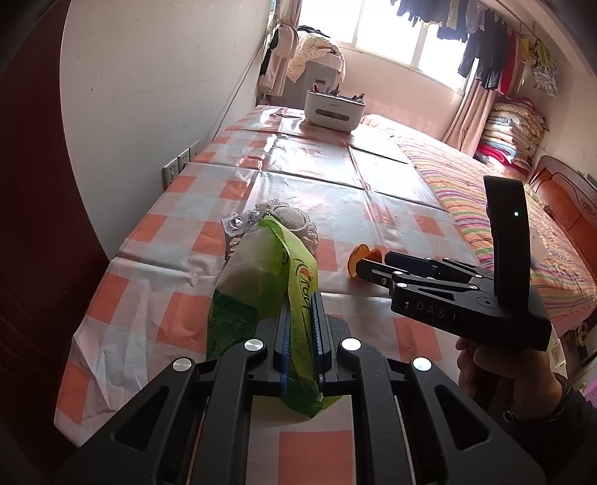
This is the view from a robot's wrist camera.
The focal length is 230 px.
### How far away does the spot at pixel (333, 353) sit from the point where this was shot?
7.6 cm

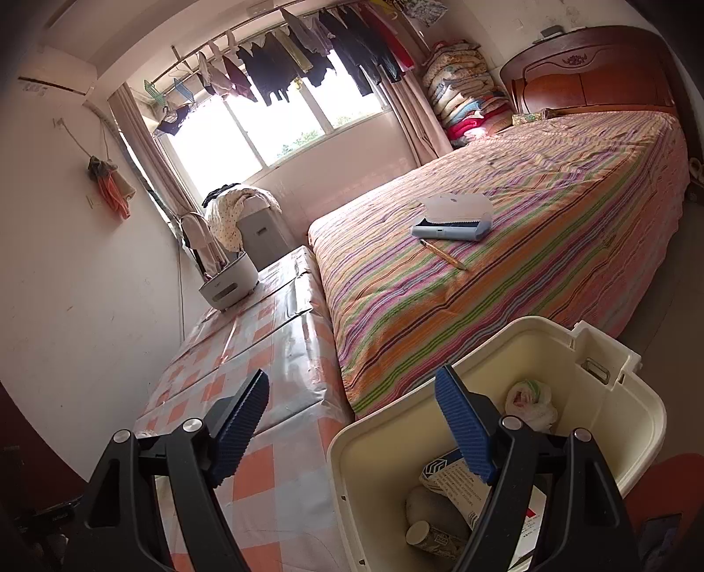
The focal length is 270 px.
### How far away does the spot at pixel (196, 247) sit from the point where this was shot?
155.0 cm

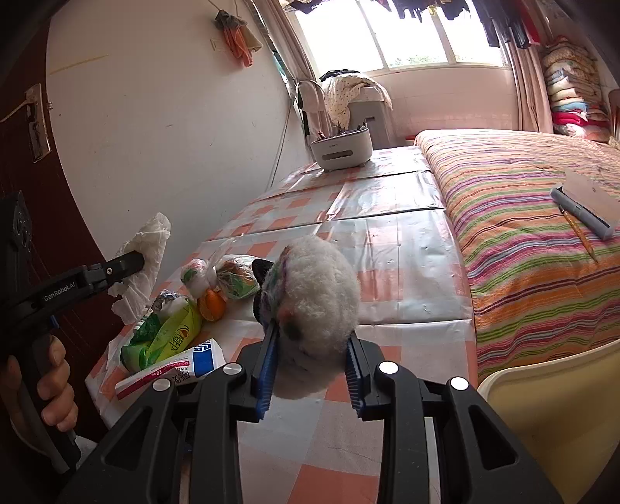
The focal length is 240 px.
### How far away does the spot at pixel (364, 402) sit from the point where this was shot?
6.4 cm

